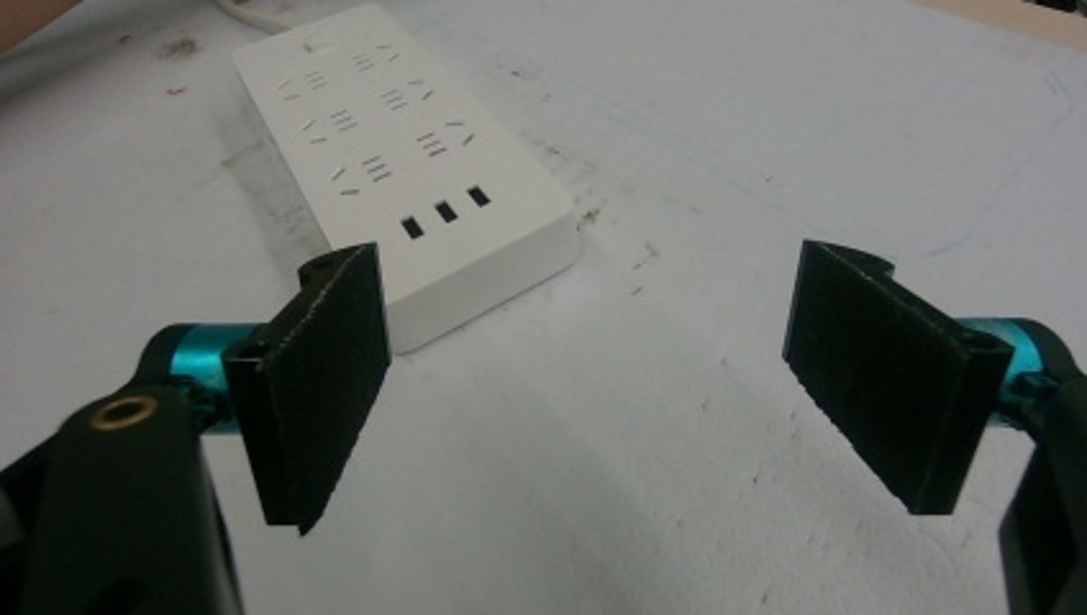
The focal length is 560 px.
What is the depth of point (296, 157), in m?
0.239
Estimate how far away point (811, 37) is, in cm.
31.6
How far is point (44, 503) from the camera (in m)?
0.054
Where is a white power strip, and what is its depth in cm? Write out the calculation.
Pixel: (421, 183)
Edges: (313, 207), (487, 114)
Apparent size = √((487 - 313)² + (207 - 114)²) = 197 px
Real size ≈ 8.4 cm
Depth = focal length × real size / apparent size = 560 × 8.4 / 197 = 23.9 cm
